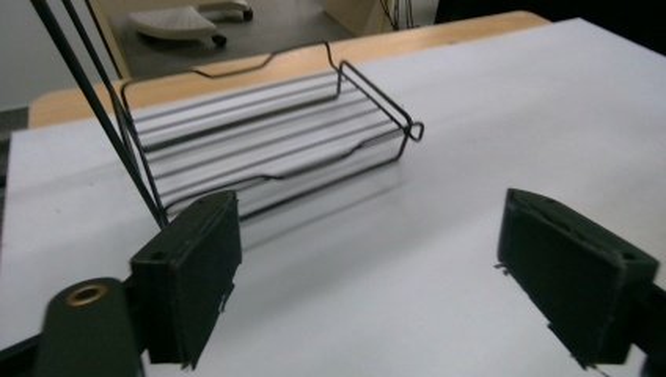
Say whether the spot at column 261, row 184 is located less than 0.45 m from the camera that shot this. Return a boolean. true
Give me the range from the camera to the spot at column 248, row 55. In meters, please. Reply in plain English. From the look of it, the spot at column 248, row 55 is 1.633 m from the camera.
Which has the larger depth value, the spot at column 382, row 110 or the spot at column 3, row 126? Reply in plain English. In this photo, of the spot at column 382, row 110 and the spot at column 3, row 126, the more distant one is the spot at column 3, row 126.
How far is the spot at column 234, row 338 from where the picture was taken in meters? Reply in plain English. The depth of the spot at column 234, row 338 is 0.195 m.
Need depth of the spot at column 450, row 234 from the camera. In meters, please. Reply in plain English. The spot at column 450, row 234 is at a depth of 0.256 m.
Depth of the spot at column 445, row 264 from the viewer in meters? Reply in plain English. The picture puts the spot at column 445, row 264 at a depth of 0.238 m.
